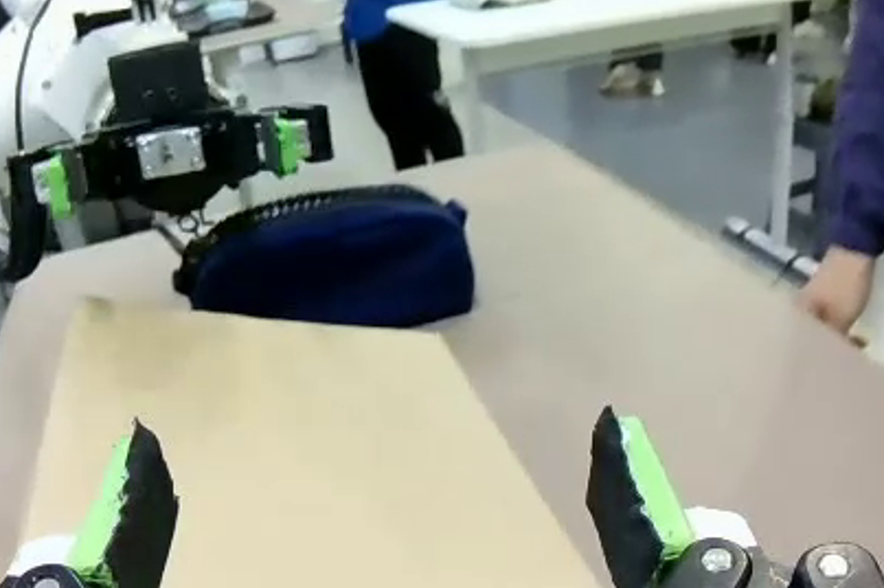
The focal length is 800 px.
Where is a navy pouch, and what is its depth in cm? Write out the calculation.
Location: (354, 255)
Edge pixels: (183, 255), (470, 255)
Size in the image = 470 − 183 = 287 px
Real size ≈ 20.5 cm
Depth = focal length × real size ÷ size in the image = 800 × 20.5 ÷ 287 = 57.1 cm
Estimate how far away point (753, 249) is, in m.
2.188
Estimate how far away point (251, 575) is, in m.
0.252
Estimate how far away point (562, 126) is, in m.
3.571
